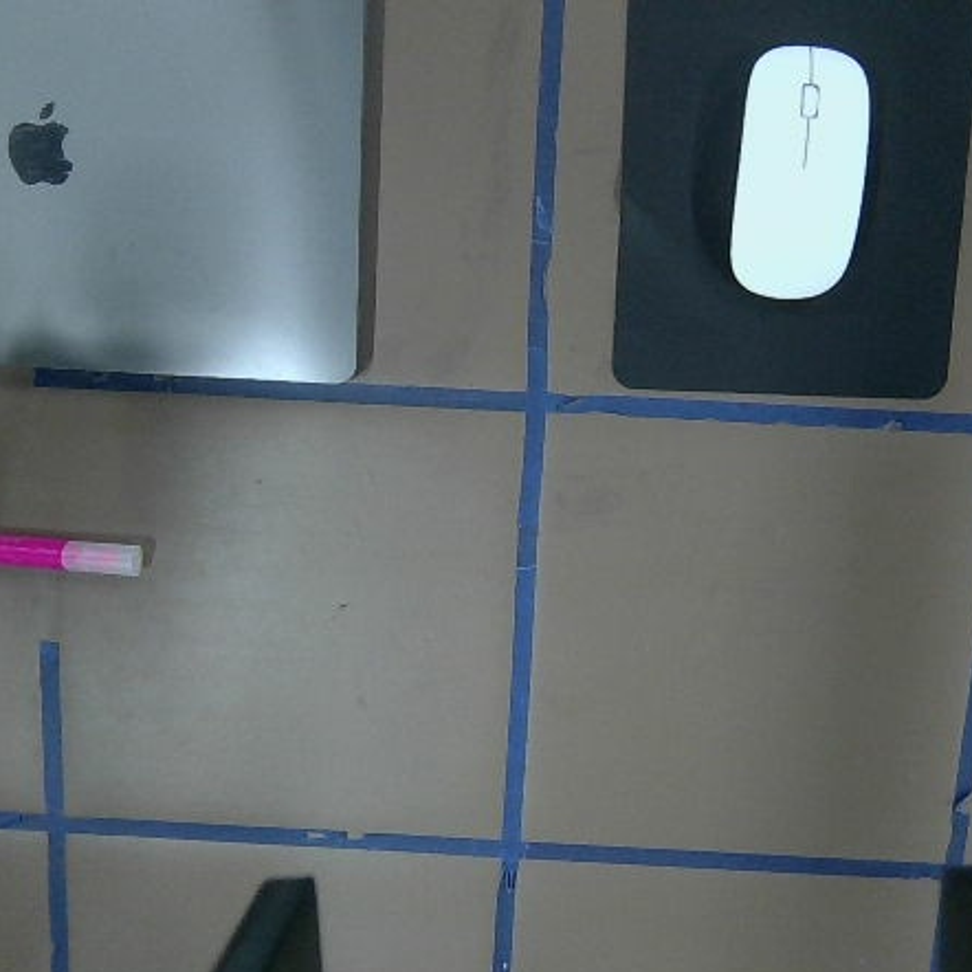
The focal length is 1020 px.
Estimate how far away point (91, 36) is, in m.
0.47
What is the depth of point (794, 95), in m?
0.46
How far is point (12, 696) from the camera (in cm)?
54.1
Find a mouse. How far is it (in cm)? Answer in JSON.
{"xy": [799, 188], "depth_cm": 46.9}
